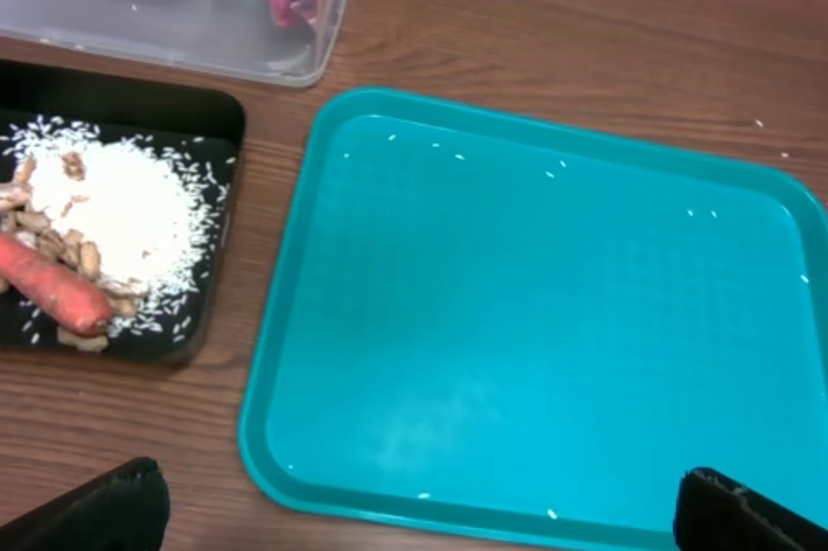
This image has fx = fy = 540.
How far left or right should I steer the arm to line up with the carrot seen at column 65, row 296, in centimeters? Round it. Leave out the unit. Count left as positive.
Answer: +20
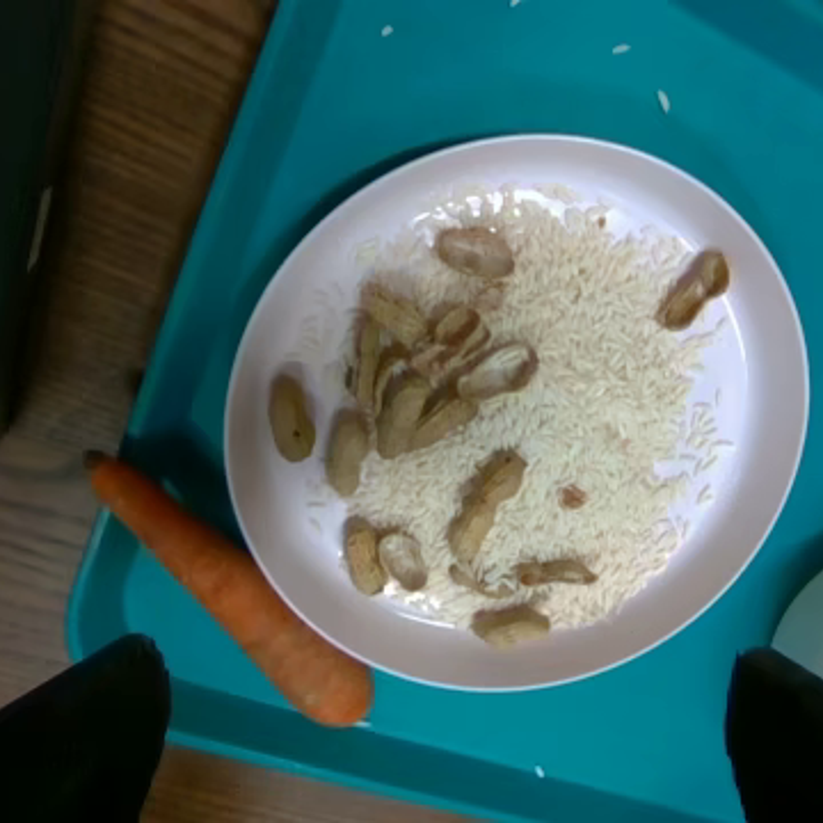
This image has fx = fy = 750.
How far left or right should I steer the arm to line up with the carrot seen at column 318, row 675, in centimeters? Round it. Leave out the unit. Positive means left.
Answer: +4
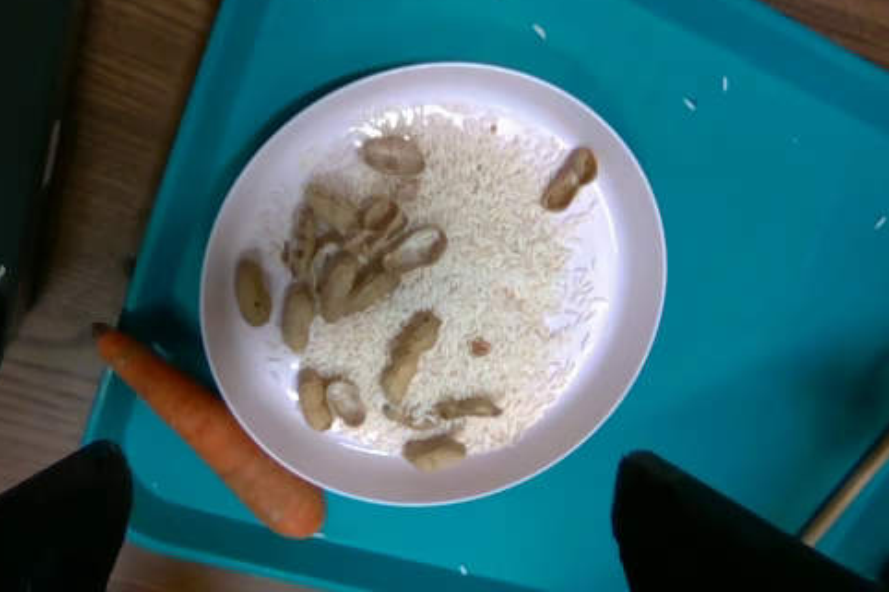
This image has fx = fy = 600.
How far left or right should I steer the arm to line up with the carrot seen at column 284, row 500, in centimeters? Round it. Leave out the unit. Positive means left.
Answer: +4
